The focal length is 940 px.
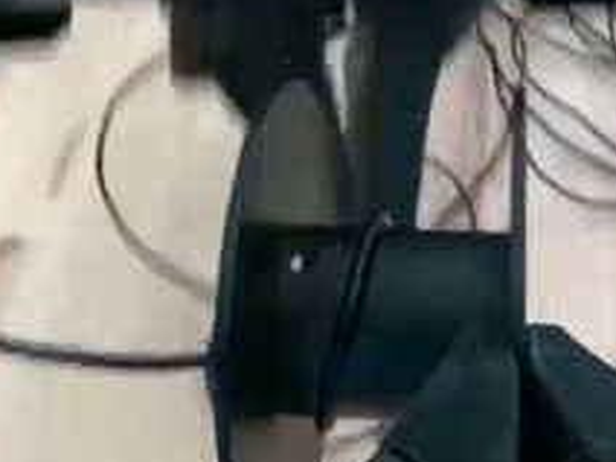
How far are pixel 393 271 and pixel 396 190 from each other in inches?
2.96

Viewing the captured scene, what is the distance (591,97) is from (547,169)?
0.187 feet

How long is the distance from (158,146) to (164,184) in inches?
0.92

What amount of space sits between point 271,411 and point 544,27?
15.01 inches

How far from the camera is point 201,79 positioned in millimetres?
227

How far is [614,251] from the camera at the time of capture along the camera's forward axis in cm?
36.7

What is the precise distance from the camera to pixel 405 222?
0.668 feet

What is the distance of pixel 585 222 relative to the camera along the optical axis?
0.377m

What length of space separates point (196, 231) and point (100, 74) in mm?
107

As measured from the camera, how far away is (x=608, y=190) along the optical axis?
39.0 cm

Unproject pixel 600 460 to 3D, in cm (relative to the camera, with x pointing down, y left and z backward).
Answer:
(1.8, -2.2, -7.0)

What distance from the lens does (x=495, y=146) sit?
1.339 feet

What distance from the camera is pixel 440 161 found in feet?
1.314

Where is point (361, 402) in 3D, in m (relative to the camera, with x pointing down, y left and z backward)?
(0.023, -0.008, -0.130)

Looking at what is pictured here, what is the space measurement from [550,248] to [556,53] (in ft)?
0.424

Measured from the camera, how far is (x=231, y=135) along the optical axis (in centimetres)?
41.0

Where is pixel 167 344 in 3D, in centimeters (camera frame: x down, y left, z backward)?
(3.9, 4.8, -33.7)

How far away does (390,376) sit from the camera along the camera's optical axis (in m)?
0.126
